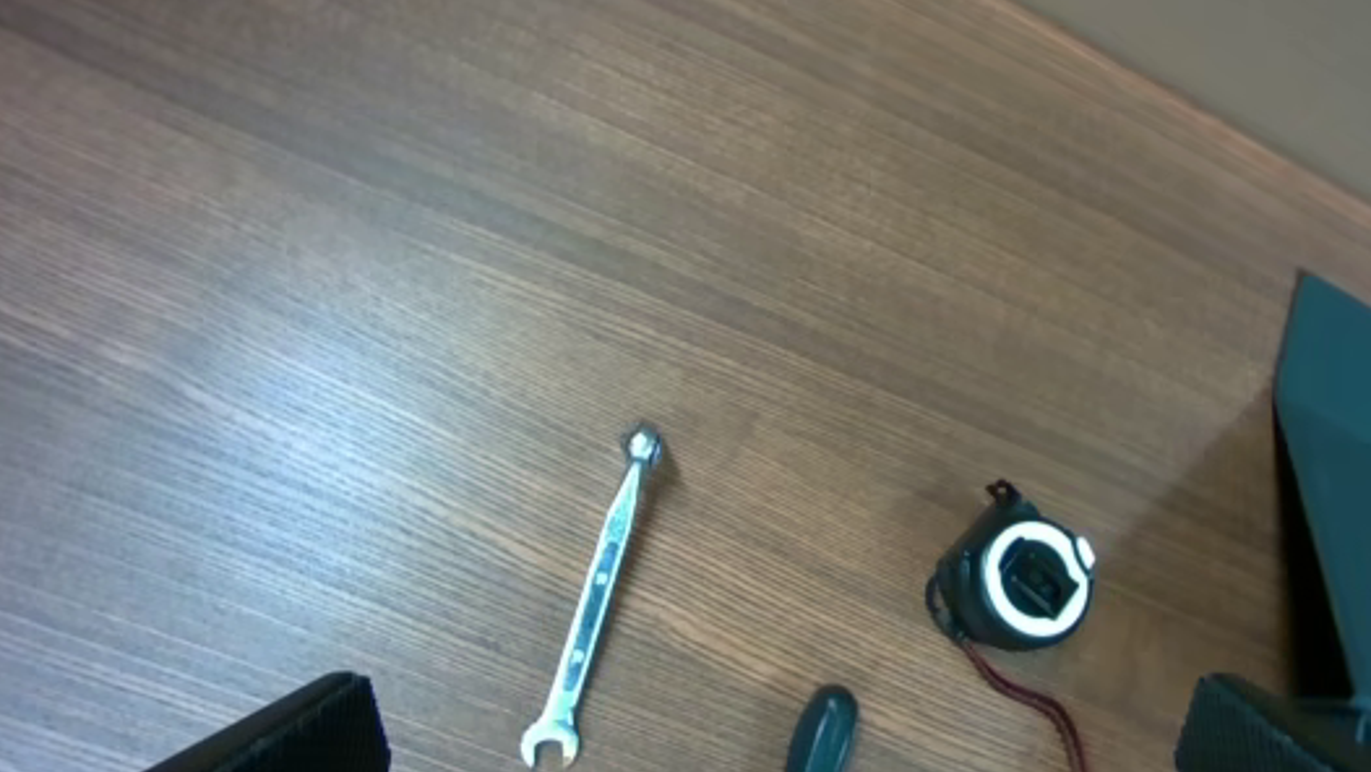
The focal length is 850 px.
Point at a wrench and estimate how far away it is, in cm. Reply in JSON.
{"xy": [553, 728], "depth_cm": 30.4}
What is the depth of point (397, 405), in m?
0.326
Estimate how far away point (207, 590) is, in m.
0.293
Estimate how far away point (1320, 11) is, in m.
0.406
